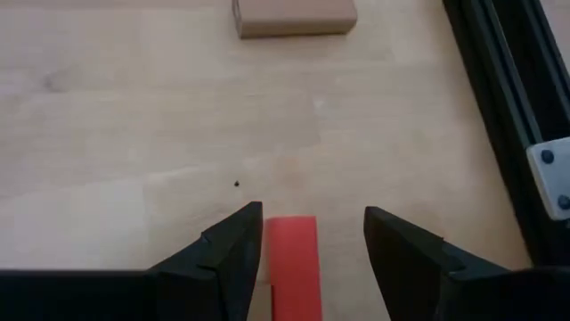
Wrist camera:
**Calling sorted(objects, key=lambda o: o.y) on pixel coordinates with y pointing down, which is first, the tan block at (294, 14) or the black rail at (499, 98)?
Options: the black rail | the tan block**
the tan block

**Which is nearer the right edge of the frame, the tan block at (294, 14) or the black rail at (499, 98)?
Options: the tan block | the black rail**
the black rail

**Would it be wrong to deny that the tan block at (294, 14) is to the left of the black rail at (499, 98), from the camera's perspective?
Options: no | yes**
yes

